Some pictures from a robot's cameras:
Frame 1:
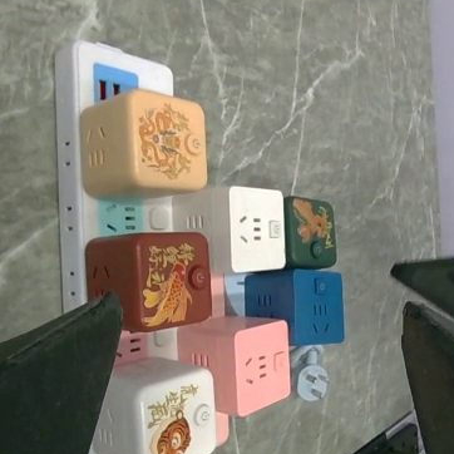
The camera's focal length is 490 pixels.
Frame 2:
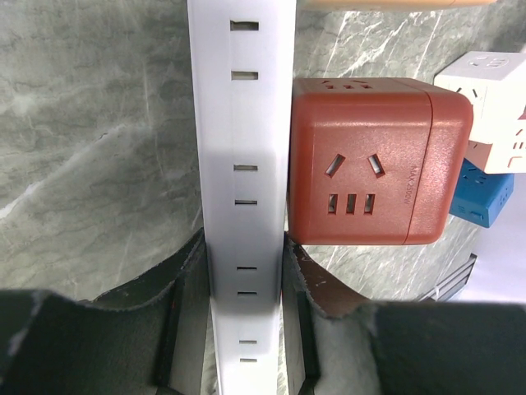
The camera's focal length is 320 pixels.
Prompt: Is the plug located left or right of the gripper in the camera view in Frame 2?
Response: Right

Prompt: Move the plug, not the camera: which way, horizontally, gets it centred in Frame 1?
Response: Right

